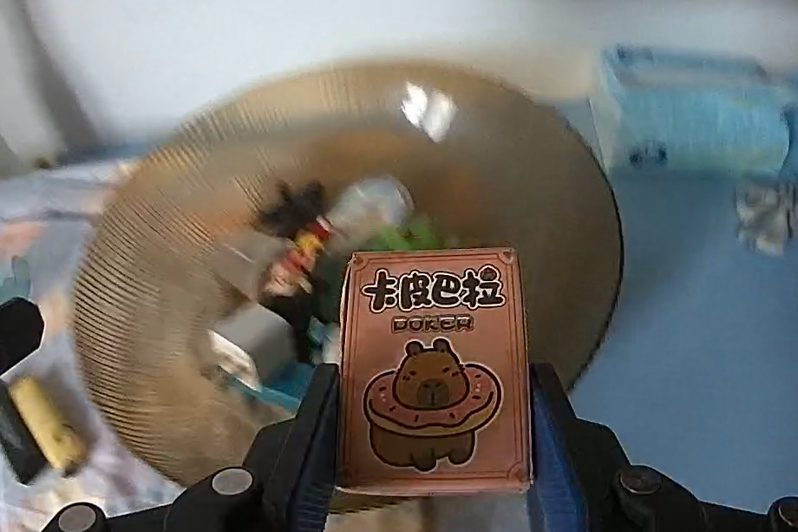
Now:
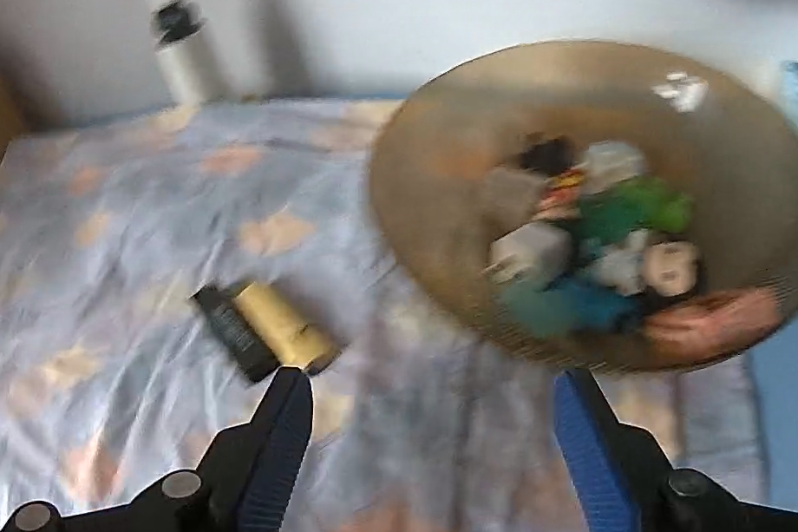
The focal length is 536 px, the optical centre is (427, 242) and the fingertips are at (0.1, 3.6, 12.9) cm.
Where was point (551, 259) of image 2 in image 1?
[266, 351]
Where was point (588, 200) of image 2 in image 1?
[331, 261]
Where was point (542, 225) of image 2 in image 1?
[259, 309]
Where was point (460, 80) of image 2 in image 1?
[193, 133]
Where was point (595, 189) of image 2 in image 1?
[341, 246]
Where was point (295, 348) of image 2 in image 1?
[54, 446]
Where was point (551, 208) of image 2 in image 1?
[280, 281]
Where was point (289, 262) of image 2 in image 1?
[55, 351]
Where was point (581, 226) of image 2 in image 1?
[310, 300]
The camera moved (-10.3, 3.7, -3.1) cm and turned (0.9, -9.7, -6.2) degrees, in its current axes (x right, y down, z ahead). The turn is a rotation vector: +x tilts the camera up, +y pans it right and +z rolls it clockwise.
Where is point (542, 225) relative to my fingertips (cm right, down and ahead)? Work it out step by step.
Match in image 1: (259, 309)
Lens distortion: small
Without the rotation = (259, 309) rotated by (-0.9, 9.7, 6.2) degrees = (348, 302)
Shift in x = 348 - 542 = -194 px
Pixels from centre = 348 - 427 = -79 px
Depth = (focal length · move right - pixels from centre · move ahead) / shift = (536 · (-10.3) - (-79) · (-3.1)) / (-194) = (-5520.8 - 244.9) / (-194) = -5765.7 / (-194) = 29.7 cm
Right of the camera = (x - centre x) · depth / focal length = (542 - 427) · 29.7 / 536 = 6.4 cm
Down from the camera = (y - centre y) · depth / focal length = (225 - 242) · 29.7 / 536 = -0.9 cm
From the fingertips = (right, down, depth) - fingertips = (6.4, -0.9, 29.7) - (0.1, 3.6, 12.9) = (6.3, -4.5, 16.8) cm
Between the fingers? no
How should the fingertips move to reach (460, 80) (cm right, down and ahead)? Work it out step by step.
Match in image 1: (193, 133)
Lens distortion: too large to triangulate
Depth by eye ≈ 34.8 cm
Right of the camera ≈ 2.2 cm
Down from the camera ≈ -10.9 cm
From the fingertips = (right, down, depth) - fingertips = (2.2, -10.9, 34.8) - (0.1, 3.6, 12.9) = (2.1, -14.5, 21.9) cm
Between the fingers? no
